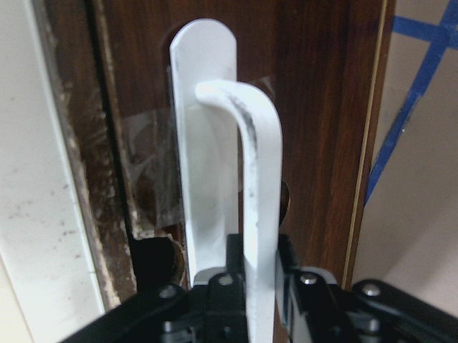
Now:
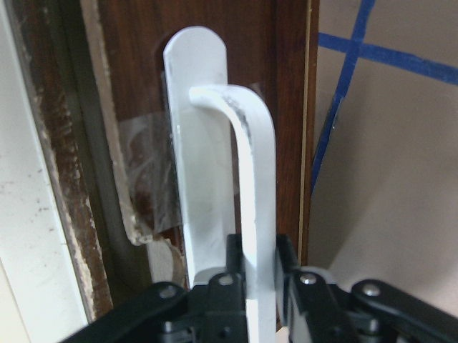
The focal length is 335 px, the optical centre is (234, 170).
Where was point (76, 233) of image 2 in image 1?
[108, 262]
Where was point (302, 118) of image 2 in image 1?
[366, 118]
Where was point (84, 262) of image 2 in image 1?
[116, 295]
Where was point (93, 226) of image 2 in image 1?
[127, 253]
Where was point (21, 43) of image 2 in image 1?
[44, 22]
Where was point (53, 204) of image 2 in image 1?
[80, 226]
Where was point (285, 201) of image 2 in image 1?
[338, 213]
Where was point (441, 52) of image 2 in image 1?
out of view
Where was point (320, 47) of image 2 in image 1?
[395, 34]
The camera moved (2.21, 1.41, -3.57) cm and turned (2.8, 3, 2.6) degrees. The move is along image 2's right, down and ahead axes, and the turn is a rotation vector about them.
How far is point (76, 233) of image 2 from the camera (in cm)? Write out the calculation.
Match in image 1: (108, 262)
Lens distortion: small
Without the rotation = (108, 262) rotated by (-2.8, -3, -2.6) degrees = (90, 288)
Parallax in y = 288 − 233 = 55 px
Pixels from centre = 288 − 170 = 118 px
Depth = (focal length × move down − pixels from centre × move ahead) / parallax = (335 × 1.41 − 118 × (-3.57)) / 55 = (472.35 − (-421.26)) / 55 = 893.61 / 55 = 16.2 cm
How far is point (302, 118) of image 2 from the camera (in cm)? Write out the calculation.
Match in image 1: (366, 118)
Lens distortion: small
Without the rotation = (366, 118) rotated by (-2.8, -3, -2.6) degrees = (343, 130)
Parallax in x = 343 − 302 = 41 px
Pixels from centre = 343 − 234 = 109 px
Depth = (focal length × move right − pixels from centre × move ahead) / parallax = (335 × 2.21 − 109 × (-3.57)) / 41 = (740.35 − (-389.13)) / 41 = 1129.48 / 41 = 27.5 cm
